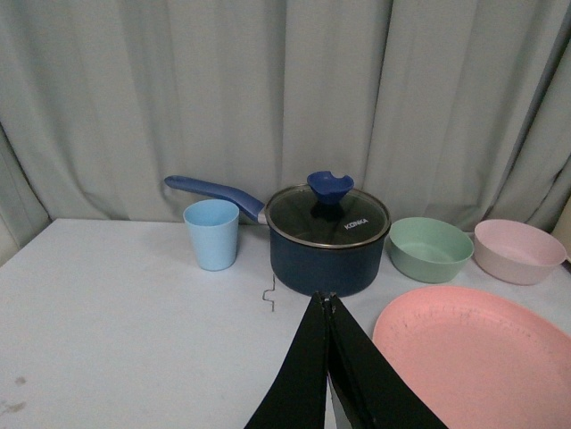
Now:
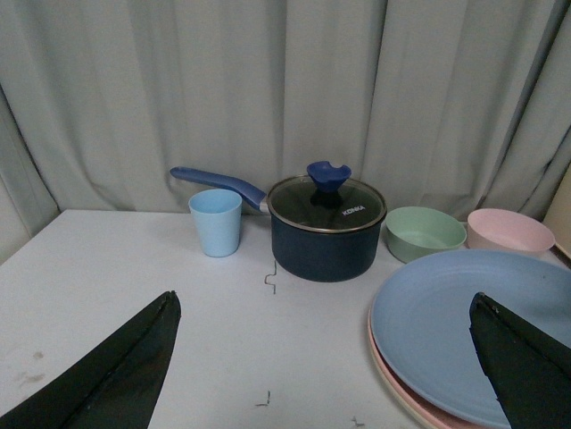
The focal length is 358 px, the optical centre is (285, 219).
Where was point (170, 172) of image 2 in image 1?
[165, 181]
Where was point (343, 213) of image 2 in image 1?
[345, 226]
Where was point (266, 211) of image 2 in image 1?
[264, 222]
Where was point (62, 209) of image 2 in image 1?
[52, 218]
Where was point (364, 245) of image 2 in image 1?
[367, 260]
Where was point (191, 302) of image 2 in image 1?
[185, 321]
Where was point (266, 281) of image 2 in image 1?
[264, 298]
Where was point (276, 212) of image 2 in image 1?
[274, 225]
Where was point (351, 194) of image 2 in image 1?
[353, 205]
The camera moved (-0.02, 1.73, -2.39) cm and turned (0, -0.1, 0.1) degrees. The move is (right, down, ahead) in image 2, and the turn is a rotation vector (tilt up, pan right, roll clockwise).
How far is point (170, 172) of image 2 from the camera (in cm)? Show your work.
Same point in image 1: (165, 181)
Lens distortion: small
With the camera's turn undone = (165, 181) rotated by (0, 0.1, -0.1) degrees = (166, 181)
Shift in y = 181 - 172 = 9 px, too small to triangulate
Estimated depth ≈ 58.2 cm
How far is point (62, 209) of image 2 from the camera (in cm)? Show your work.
Same point in image 1: (52, 218)
Lens distortion: small
With the camera's turn undone = (52, 218) rotated by (0, 0.1, -0.1) degrees = (53, 218)
Shift in x = 53 - 62 = -9 px, too small to triangulate
Estimated depth ≈ 65.3 cm
